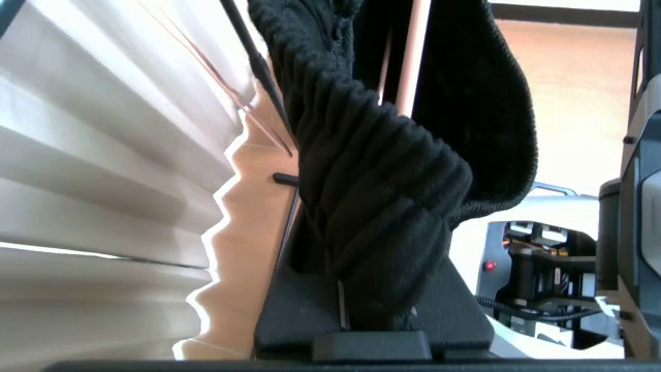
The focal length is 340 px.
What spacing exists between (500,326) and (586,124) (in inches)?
37.96

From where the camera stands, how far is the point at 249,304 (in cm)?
136.4

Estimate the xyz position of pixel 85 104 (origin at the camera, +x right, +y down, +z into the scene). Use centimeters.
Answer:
(-61.1, -21.1, 82.8)

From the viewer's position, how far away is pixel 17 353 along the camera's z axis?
0.733m

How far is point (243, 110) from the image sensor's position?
1.624 meters

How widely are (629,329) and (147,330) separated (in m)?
1.279

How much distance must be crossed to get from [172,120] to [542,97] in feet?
4.866

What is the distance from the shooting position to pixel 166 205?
3.946ft

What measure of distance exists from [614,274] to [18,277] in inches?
42.69

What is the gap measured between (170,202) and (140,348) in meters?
0.509

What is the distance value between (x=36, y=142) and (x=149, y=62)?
411 millimetres

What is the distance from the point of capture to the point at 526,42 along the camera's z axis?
1522 millimetres

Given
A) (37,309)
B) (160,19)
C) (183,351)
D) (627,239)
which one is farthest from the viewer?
(183,351)

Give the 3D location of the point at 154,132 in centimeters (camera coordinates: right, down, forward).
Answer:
(-57.1, -18.4, 108.7)

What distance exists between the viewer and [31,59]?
0.683 m

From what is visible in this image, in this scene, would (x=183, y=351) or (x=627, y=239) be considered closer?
(x=627, y=239)

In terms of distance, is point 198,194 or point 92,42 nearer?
point 92,42

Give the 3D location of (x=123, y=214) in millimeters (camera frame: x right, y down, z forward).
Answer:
(-622, 75, 1004)

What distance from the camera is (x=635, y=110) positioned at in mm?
440

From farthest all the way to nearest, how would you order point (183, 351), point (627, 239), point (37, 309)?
1. point (183, 351)
2. point (37, 309)
3. point (627, 239)

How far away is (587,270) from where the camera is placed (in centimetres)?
86.1

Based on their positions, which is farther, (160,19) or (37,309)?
(160,19)

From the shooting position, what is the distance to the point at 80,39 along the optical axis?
0.782 m
